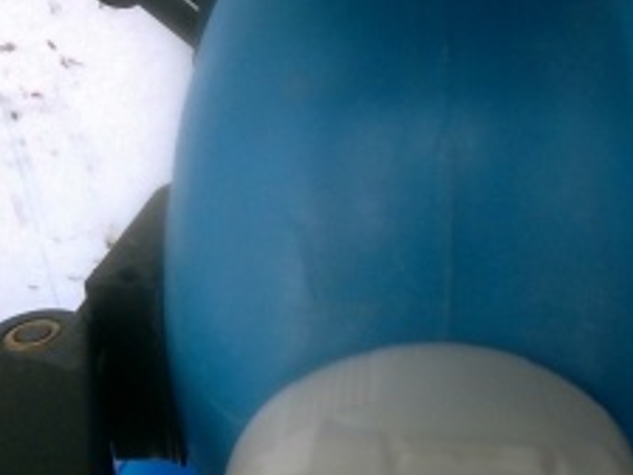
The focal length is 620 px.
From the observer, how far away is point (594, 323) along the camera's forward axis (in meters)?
0.067

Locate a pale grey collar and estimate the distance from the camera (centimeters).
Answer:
[433,453], 5.3 centimeters

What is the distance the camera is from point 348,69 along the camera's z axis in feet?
0.210

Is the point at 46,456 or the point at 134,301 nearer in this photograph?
the point at 46,456

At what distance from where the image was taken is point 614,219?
2.57 inches

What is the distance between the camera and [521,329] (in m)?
0.066

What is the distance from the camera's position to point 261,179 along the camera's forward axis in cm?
6.8

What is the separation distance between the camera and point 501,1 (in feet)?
0.203

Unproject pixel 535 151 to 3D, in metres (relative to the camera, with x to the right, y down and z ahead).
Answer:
(0.023, -0.009, 0.063)

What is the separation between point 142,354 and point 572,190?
0.188 ft

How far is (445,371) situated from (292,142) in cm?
2.8

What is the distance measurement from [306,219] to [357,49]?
19 millimetres

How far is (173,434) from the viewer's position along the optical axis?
0.086m

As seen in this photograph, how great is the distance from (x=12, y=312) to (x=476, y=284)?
332mm

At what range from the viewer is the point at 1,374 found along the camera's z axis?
0.225 ft

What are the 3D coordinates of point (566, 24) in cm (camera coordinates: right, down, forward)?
(2.6, -2.2, 6.3)
